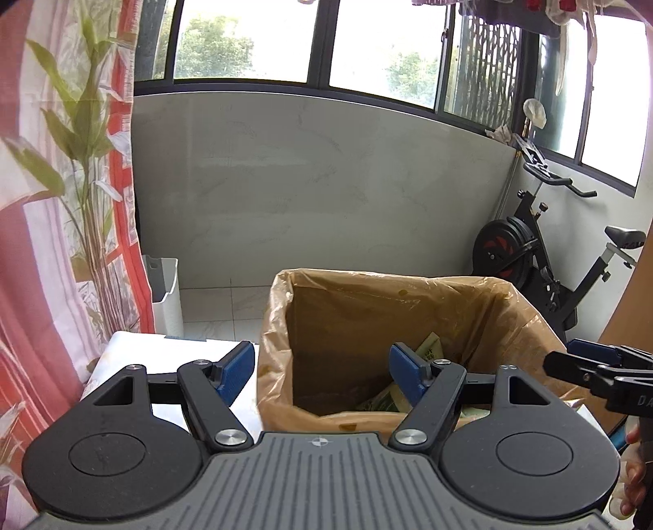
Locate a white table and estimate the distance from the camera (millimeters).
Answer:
(163, 350), 481 millimeters

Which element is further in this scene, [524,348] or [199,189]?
[199,189]

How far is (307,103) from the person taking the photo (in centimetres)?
121.2

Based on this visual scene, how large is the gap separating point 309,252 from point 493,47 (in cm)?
193.6

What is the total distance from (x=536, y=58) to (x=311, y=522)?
2.57 meters

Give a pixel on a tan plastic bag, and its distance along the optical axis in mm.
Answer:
(408, 310), 353 mm

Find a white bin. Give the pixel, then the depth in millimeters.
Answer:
(169, 294), 896 millimeters

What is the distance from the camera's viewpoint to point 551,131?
56.28 inches

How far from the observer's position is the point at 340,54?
1240 millimetres

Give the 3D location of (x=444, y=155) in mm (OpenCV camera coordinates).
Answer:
(689, -671, 1513)

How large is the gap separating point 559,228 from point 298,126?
157.1cm

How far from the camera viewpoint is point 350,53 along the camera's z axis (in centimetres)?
124.6

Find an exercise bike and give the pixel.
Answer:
(543, 265)

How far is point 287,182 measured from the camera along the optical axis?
138.0cm

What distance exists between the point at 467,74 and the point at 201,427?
2159 millimetres

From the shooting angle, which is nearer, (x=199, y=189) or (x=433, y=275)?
(x=199, y=189)

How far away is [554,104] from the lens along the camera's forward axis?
134.6 centimetres

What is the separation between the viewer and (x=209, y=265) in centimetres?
147.7

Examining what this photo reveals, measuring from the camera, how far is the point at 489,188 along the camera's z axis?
5.559ft

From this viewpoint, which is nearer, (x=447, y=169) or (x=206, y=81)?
(x=206, y=81)

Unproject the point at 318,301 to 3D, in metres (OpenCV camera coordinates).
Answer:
(-0.003, 0.028, 0.340)
